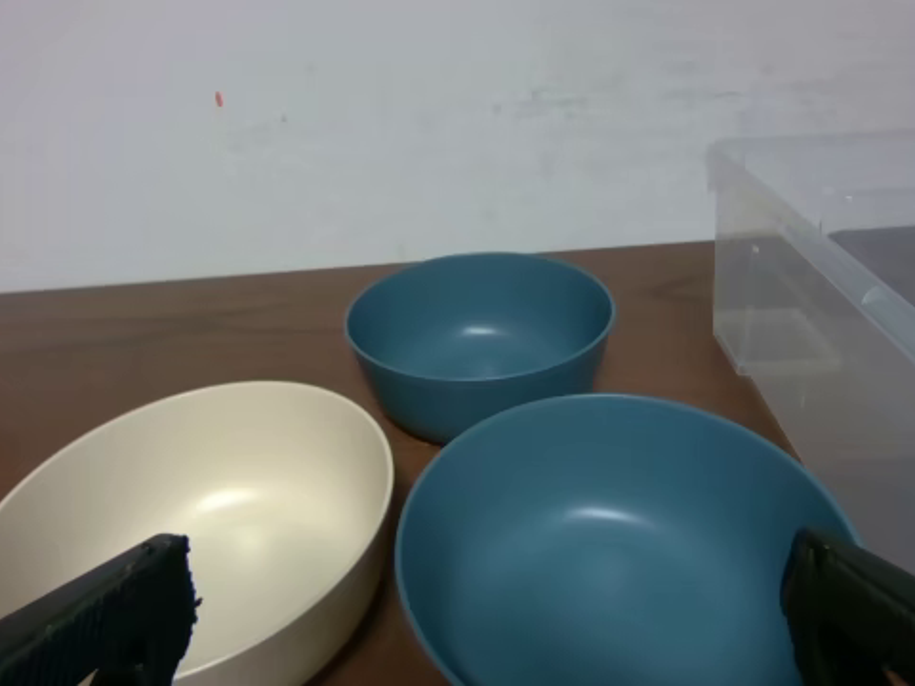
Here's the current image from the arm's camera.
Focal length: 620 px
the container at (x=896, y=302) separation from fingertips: 21 cm
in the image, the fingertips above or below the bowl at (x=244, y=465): below
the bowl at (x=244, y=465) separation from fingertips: 27 cm
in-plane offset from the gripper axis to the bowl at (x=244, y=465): left: 12 cm; down: 13 cm
